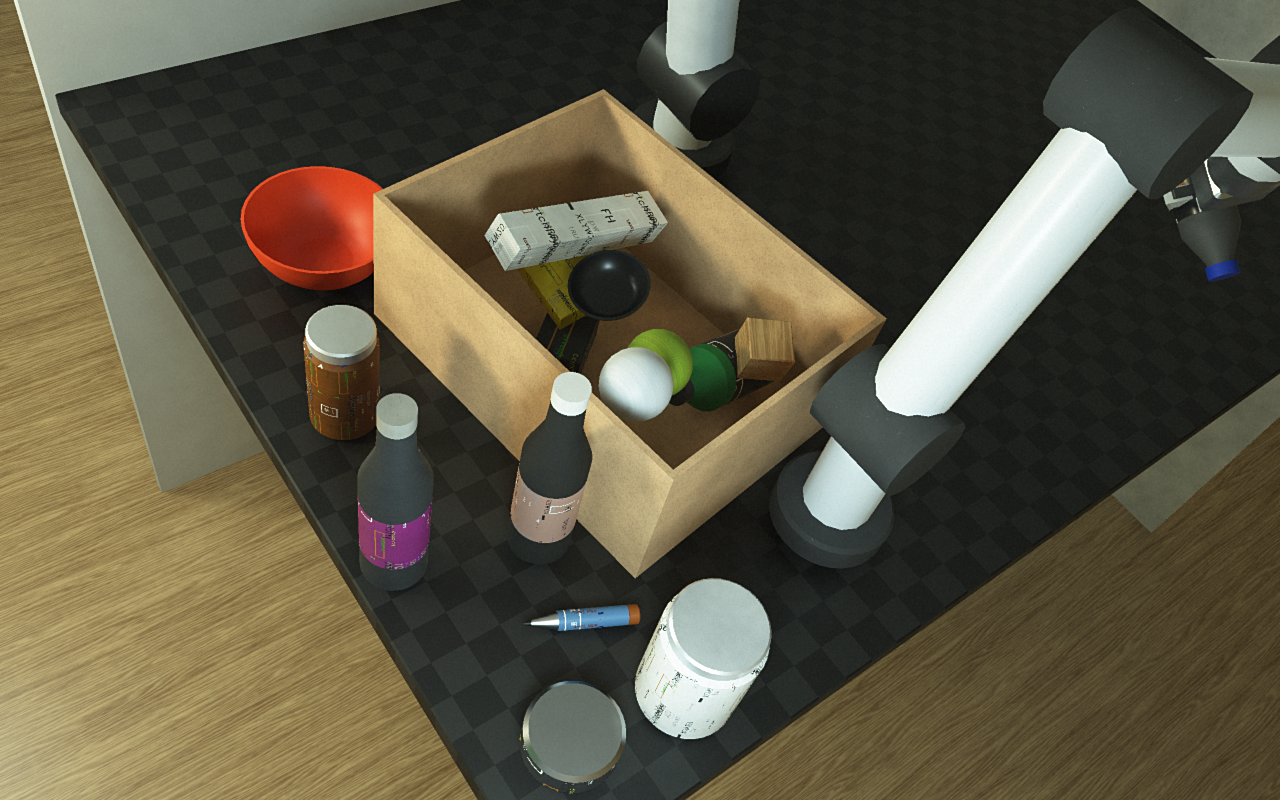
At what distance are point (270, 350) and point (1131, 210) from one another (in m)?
1.153

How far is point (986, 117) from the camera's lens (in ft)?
5.185

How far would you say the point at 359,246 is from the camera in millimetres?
1193

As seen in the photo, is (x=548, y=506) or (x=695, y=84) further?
(x=695, y=84)

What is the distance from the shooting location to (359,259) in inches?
46.56

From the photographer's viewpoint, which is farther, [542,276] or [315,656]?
[315,656]

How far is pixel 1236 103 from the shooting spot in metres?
0.732

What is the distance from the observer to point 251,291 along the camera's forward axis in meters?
1.136

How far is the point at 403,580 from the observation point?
3.128ft

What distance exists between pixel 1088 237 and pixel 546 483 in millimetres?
462

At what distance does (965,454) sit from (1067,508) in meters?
0.120

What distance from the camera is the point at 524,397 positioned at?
39.32 inches

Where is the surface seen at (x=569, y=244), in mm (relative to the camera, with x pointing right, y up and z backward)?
(-70, 154, -1079)

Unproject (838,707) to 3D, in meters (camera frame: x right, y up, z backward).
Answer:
(0.350, -0.541, -1.916)

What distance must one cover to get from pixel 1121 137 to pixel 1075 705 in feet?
5.040

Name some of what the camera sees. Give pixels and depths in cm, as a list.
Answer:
- box (574,229): 108.2 cm
- jar (342,371): 95.9 cm

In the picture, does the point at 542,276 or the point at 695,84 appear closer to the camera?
the point at 542,276

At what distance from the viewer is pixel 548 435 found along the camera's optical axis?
0.877 meters
